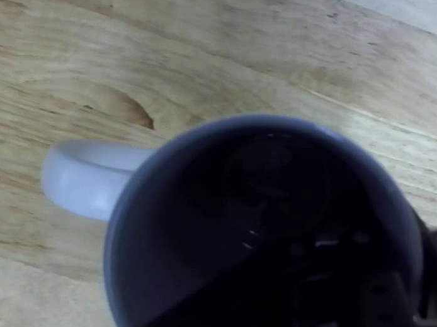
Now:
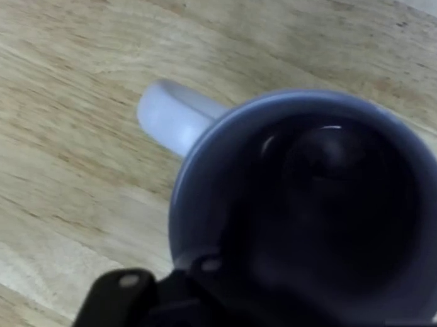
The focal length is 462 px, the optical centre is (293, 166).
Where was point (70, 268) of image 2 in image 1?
[14, 290]
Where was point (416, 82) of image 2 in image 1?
[350, 69]
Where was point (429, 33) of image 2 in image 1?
[359, 22]
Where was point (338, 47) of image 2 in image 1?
[274, 41]
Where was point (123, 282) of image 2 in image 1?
on the gripper
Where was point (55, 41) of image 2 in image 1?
out of view
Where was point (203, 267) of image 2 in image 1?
on the gripper
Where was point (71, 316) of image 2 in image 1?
out of view
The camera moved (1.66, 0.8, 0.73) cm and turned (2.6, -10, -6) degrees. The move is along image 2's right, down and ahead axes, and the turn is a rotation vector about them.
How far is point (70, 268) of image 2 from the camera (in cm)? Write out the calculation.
Same point in image 1: (14, 290)
Lens distortion: small
Corrected for the turn = (14, 290) rotated by (-2.6, 10, 6) degrees = (101, 277)
Shift in x = 101 - 70 = 31 px
Pixels from centre = 101 - 293 = -192 px
Depth = (focal length · move right - pixels from centre · move ahead) / shift = (462 · 1.66 - (-192) · 0.73) / 31 = (766.92 - (-140.16)) / 31 = 907.08 / 31 = 29.3 cm
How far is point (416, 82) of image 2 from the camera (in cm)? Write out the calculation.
Same point in image 1: (350, 69)
Lens distortion: small
Corrected for the turn = (350, 69) rotated by (-2.6, 10, 6) degrees = (443, 98)
Shift in x = 443 - 416 = 27 px
Pixels from centre = 443 - 293 = 150 px
Depth = (focal length · move right - pixels from centre · move ahead) / shift = (462 · 1.66 - 150 · 0.73) / 27 = (766.92 - 109.5) / 27 = 657.42 / 27 = 24.3 cm
